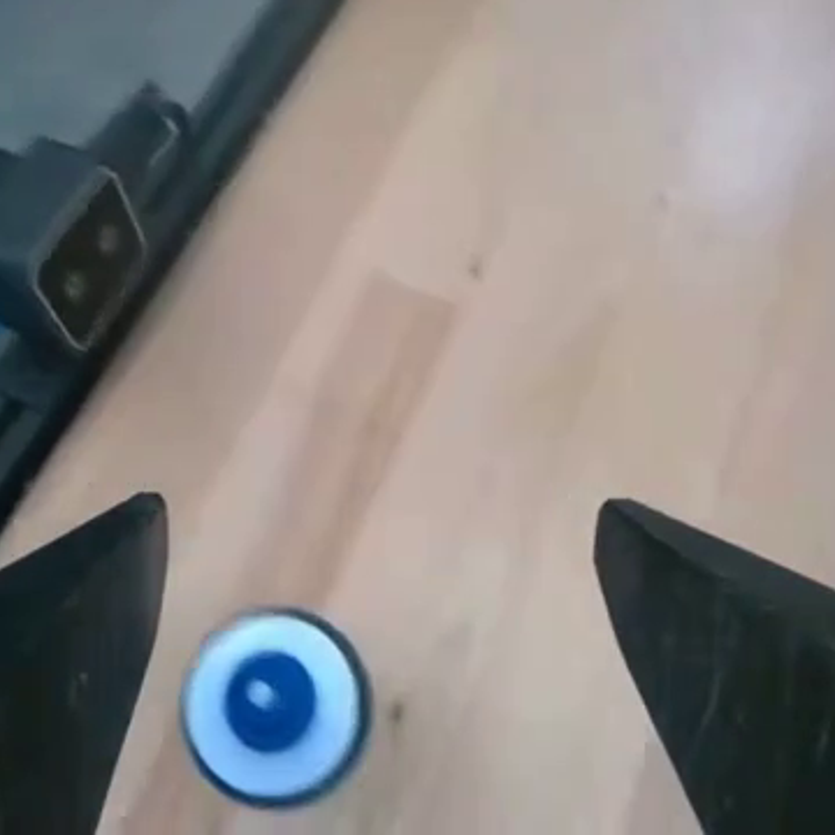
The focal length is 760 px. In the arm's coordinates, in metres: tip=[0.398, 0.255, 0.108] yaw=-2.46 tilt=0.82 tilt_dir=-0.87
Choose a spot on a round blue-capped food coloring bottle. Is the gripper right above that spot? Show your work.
Round blue-capped food coloring bottle: at (277, 706)
Spot straight below the gripper: (352, 660)
Offset right in the picture ≈ -0.015 m
Offset up in the picture ≈ -0.020 m
Picture right, in the arm's axes = (cos(yaw), sin(yaw)) = (cos(-2.46), sin(-2.46)) = (-0.777, -0.630)
Picture up, in the arm's axes = (-sin(yaw), cos(yaw)) = (0.630, -0.777)
Move = offset right × picture right + offset up × picture up = -0.015 × (-0.777, -0.630) + (-0.020) × (0.630, -0.777) = (-0.001, 0.025) m
Target = tip + move = (0.398, 0.255) + (-0.001, 0.025) = (0.397, 0.280) m
Distance to move = √((-0.001)² + 0.025²) = 0.025 m
Lined up (within 0.02 m)? 0.025 ≥ 0.02, so no
